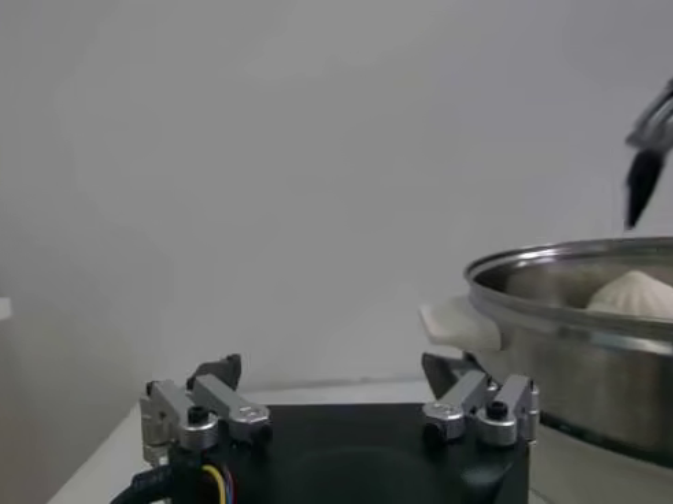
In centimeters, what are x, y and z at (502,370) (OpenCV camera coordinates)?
(10.4, 7.5, 29.0)

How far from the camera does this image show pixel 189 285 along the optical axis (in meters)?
0.66

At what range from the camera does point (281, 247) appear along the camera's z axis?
0.66 meters

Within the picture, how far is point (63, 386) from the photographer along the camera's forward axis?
68.3cm

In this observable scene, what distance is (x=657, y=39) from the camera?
0.62 m

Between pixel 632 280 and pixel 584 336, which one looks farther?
pixel 632 280

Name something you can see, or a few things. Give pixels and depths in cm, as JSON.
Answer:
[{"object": "baozi", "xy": [643, 296], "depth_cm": 38.0}]

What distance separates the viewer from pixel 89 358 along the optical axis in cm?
67.6

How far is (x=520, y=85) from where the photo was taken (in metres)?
0.63

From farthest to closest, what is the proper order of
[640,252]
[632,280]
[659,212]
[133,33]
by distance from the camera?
[659,212]
[133,33]
[640,252]
[632,280]

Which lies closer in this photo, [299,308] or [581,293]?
[581,293]

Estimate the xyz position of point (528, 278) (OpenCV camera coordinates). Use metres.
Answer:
(0.179, 0.025, 0.432)

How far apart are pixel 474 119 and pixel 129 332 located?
1.948ft

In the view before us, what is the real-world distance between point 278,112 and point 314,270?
0.23 meters

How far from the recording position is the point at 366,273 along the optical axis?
0.66 m

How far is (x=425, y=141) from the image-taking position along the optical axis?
0.64 m

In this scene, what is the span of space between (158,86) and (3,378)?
52.0 centimetres

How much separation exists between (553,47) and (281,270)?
480mm
